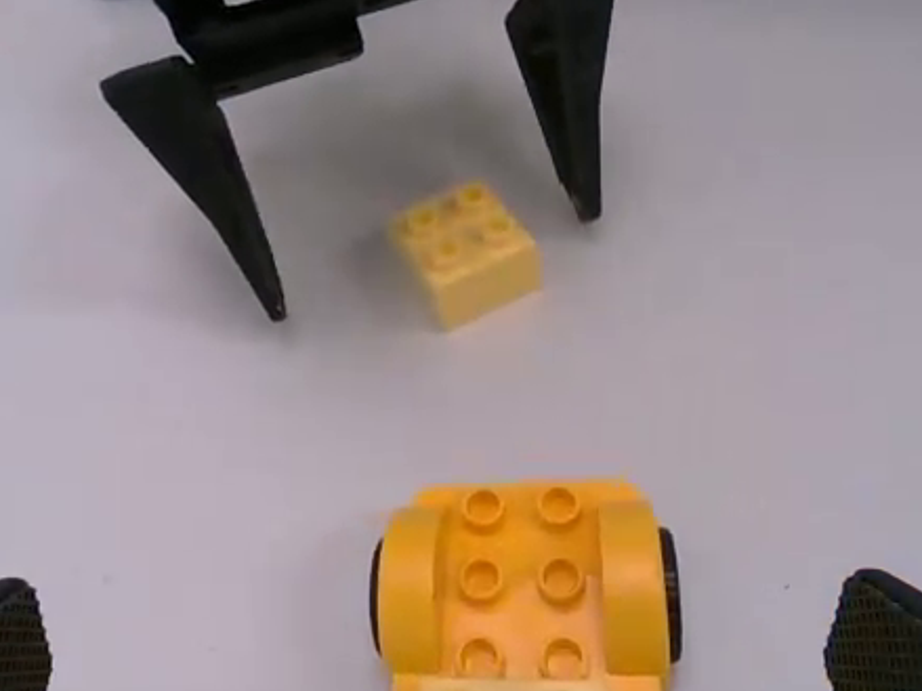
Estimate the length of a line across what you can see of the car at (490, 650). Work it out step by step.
Physical span ≈ 5.8 cm
Edge pixels: (376, 650), (679, 650)
Apparent span = 679 − 376 = 303 px
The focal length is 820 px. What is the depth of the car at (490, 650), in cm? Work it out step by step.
Depth = focal length × physical span ÷ apparent span = 820 × 5.8 ÷ 303 = 15.7 cm
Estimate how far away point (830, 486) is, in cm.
19.1
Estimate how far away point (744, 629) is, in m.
0.174
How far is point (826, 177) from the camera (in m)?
0.254
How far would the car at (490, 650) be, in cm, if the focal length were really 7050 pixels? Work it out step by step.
Depth = focal length × physical span ÷ apparent span = 7050 × 5.8 ÷ 303 = 135.0 cm
